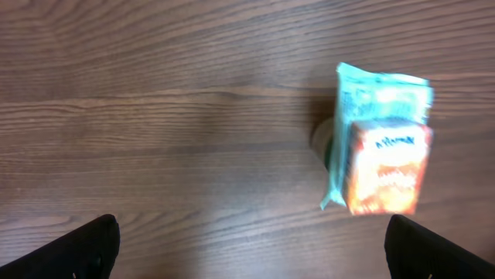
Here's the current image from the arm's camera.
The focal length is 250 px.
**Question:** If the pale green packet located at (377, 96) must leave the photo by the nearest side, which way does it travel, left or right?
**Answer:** right

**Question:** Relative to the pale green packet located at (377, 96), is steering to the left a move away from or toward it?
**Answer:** away from

